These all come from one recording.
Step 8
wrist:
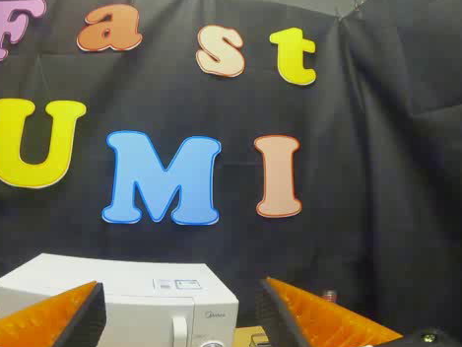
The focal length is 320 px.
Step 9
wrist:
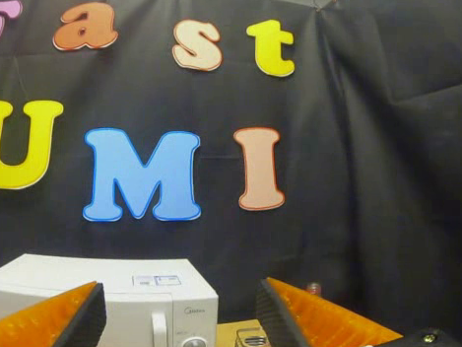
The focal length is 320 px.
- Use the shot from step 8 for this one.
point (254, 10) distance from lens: 108.7 centimetres
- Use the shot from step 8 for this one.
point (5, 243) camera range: 72.9 centimetres
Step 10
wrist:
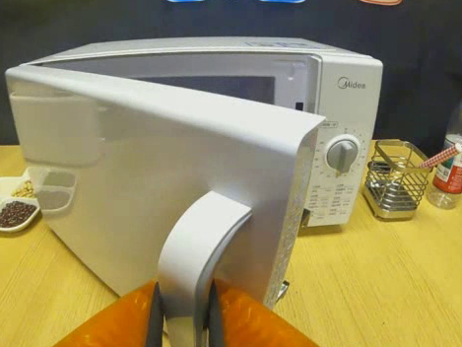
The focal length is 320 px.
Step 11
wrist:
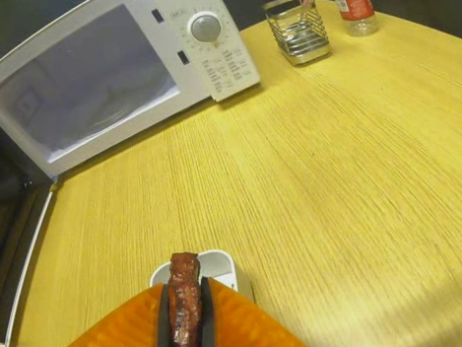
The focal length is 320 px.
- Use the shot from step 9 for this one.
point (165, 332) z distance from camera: 41.7 centimetres
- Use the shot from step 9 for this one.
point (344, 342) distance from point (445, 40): 83.5 centimetres
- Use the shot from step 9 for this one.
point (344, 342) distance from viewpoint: 9.5 centimetres
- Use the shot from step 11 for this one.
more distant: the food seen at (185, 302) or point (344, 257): point (344, 257)
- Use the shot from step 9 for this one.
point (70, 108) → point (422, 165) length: 97.9 centimetres
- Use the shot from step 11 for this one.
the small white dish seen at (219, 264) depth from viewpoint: 23.0 centimetres
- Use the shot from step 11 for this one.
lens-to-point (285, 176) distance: 30.9 centimetres
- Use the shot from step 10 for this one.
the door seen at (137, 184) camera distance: 16.6 centimetres
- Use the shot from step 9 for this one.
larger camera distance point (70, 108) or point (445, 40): point (70, 108)
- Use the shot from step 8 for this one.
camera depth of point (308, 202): 100.3 centimetres
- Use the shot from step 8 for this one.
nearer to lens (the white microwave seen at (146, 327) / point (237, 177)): the white microwave seen at (146, 327)
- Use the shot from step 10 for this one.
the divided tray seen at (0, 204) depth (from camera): 41.5 centimetres
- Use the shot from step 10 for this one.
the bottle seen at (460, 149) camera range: 32.3 centimetres
